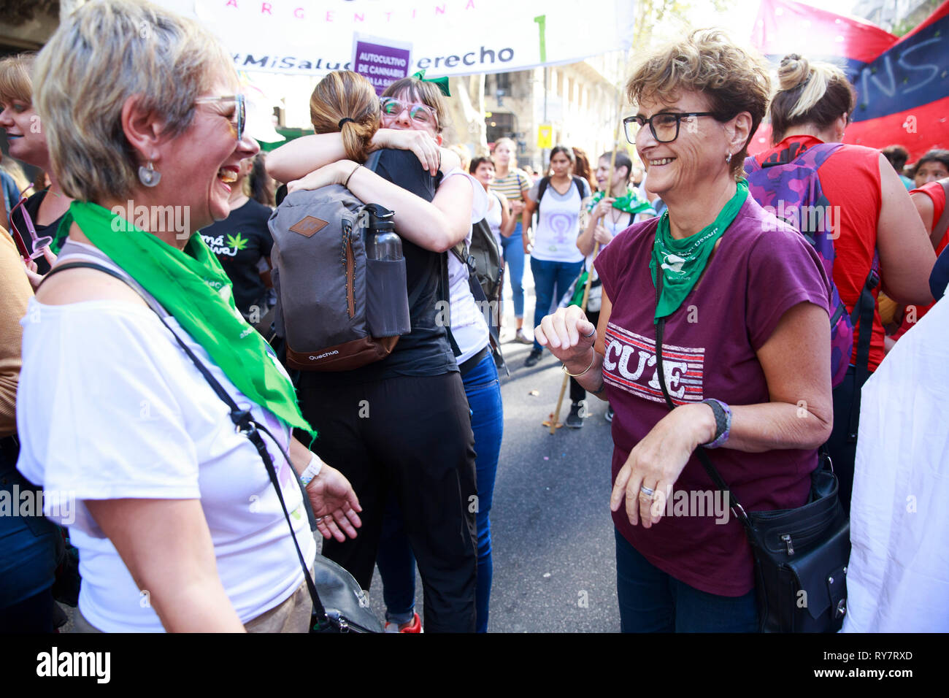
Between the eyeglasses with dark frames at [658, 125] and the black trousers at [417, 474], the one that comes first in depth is the eyeglasses with dark frames.
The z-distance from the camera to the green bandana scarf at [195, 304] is 0.89 metres.
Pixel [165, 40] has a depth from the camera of 0.84 metres.
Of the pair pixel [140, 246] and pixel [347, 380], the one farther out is pixel [347, 380].
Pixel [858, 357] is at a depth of 1.53 metres.
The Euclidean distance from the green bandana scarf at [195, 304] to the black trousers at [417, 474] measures 0.65 metres.
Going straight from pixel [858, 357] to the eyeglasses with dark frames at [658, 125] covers 0.73 metres.
